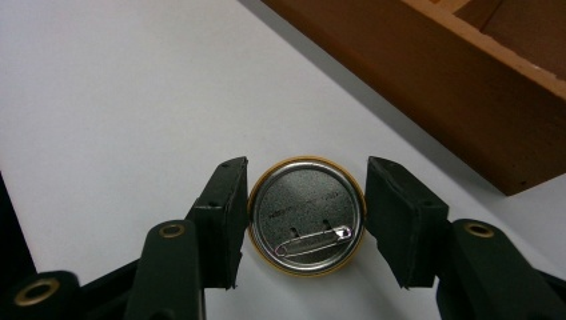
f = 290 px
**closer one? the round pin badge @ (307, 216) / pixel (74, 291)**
pixel (74, 291)

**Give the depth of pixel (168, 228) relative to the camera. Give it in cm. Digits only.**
7

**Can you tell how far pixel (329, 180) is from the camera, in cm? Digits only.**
9

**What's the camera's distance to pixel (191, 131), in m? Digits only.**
0.15

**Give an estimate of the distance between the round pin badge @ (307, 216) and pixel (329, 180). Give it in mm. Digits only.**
13

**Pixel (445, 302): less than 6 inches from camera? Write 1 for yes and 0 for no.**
1

